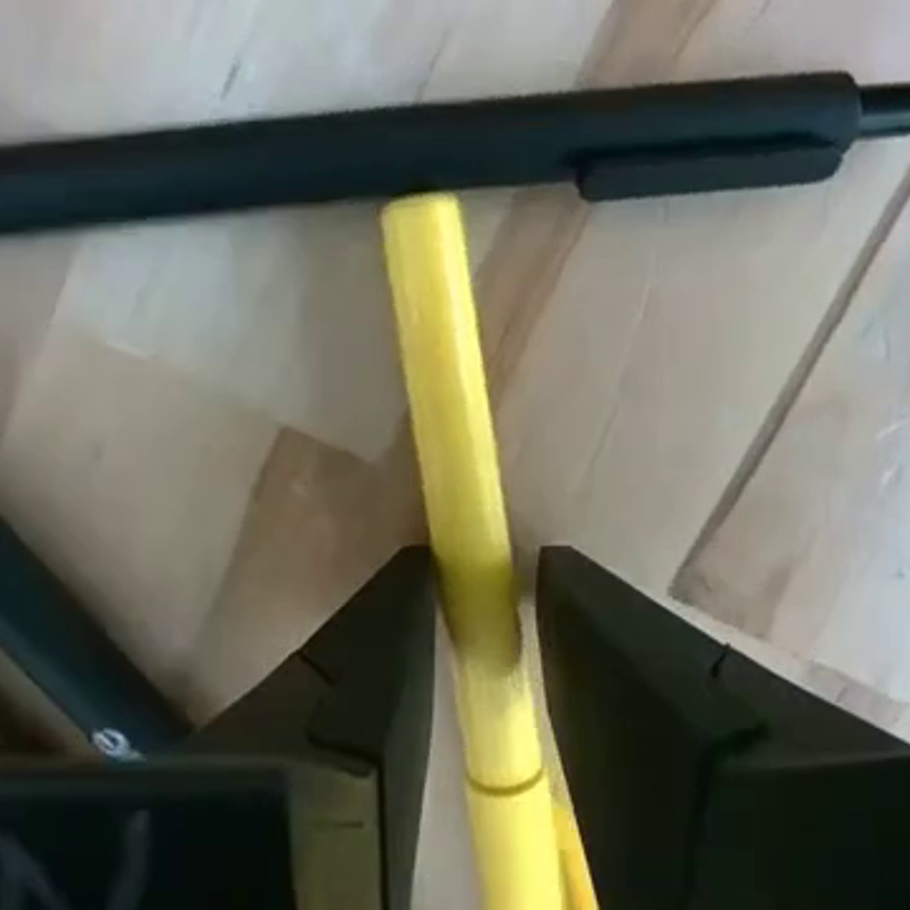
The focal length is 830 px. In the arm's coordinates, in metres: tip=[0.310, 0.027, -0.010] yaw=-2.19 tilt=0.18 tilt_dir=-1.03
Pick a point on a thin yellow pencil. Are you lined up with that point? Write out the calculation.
Thin yellow pencil: at (461, 481)
Going straight down, the gripper lands at: (504, 592)
Error right in the image: about -0.007 m
Error up in the image: about 0.017 m
Image right, in the arm's axes = (cos(yaw), sin(yaw)) = (cos(-2.19), sin(-2.19)) = (-0.580, -0.814)
Image up, in the arm's axes = (-sin(yaw), cos(yaw)) = (0.814, -0.580)
Move = error right * image right + error up * image up = -0.007 * (-0.580, -0.814) + 0.017 * (0.814, -0.580) = (0.018, -0.004) m
New position = tip + move = (0.310, 0.027) + (0.018, -0.004) = (0.328, 0.023) m
Length of the move = sqrt(0.018^2 + (-0.004)^2) = 0.018 m
Lined up (within 0.02 m)? 0.018 < 0.02, so yes
